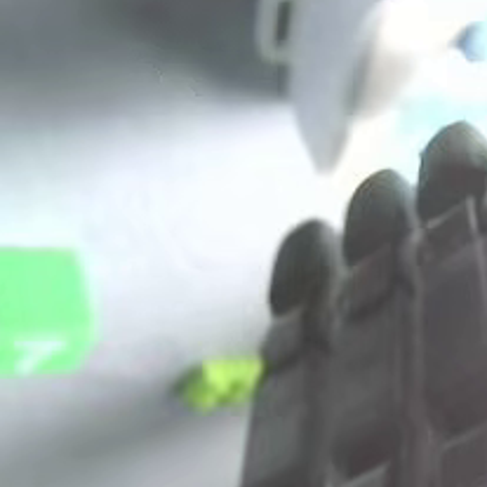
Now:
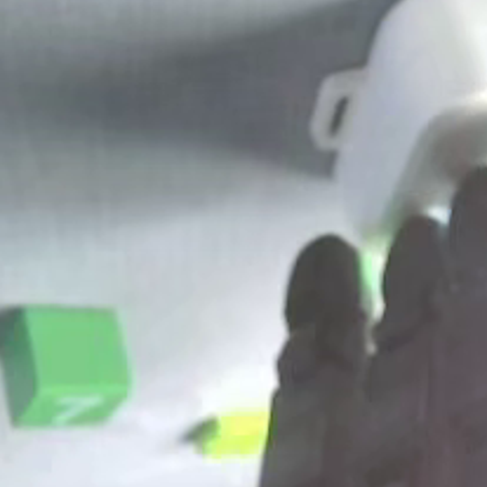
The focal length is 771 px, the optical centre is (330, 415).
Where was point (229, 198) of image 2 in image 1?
[178, 121]
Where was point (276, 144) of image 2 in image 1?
[219, 59]
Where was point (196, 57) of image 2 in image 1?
out of view
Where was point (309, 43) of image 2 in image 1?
out of view
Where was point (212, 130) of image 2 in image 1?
[149, 43]
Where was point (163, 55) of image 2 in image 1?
out of view
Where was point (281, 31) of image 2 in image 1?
out of view
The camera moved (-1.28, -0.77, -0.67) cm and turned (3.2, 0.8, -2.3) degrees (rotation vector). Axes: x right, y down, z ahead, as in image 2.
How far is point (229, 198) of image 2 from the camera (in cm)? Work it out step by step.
Match in image 1: (178, 121)
Lens distortion: small
Corrected for the turn = (178, 121) rotated by (-3.2, -0.8, 2.3) degrees = (181, 163)
Shift in x = 181 - 229 = -48 px
Pixels from centre = 181 - 330 = -149 px
Depth = (focal length × move right - pixels from centre × move ahead) / shift = (771 × (-1.28) - (-149) × (-0.67)) / (-48) = (-986.88 - 99.83) / (-48) = -1086.71 / (-48) = 22.6 cm
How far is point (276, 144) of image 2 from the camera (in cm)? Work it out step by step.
Match in image 1: (219, 59)
Lens distortion: small
Corrected for the turn = (219, 59) rotated by (-3.2, -0.8, 2.3) degrees = (224, 105)
Shift in x = 224 - 276 = -52 px
Pixels from centre = 224 - 330 = -106 px
Depth = (focal length × move right - pixels from centre × move ahead) / shift = (771 × (-1.28) - (-106) × (-0.67)) / (-52) = (-986.88 - 71.02) / (-52) = -1057.9 / (-52) = 20.3 cm
